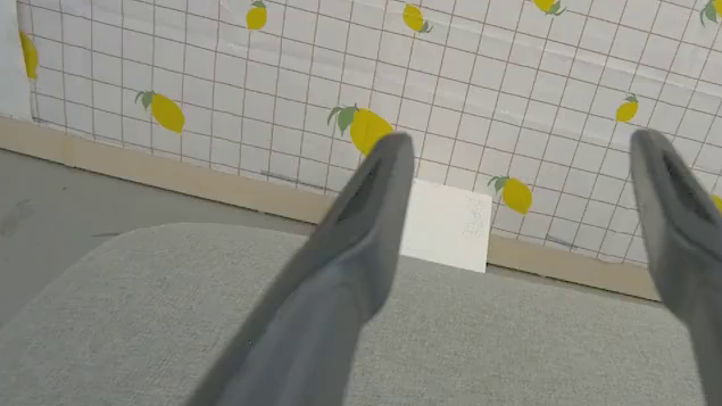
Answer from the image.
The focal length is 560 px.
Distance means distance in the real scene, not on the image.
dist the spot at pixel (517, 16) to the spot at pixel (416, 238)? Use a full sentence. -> The distance of the spot at pixel (517, 16) from the spot at pixel (416, 238) is about 36 centimetres.
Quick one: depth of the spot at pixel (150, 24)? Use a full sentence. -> The range from the camera to the spot at pixel (150, 24) is 93 centimetres.
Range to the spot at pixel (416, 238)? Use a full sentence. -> The distance between the lens and the spot at pixel (416, 238) is 83 centimetres.
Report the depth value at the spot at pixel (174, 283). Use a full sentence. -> Looking through the camera, the spot at pixel (174, 283) is about 43 centimetres away.
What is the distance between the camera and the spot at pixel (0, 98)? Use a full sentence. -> Along the camera's viewing axis, the spot at pixel (0, 98) is 107 centimetres out.
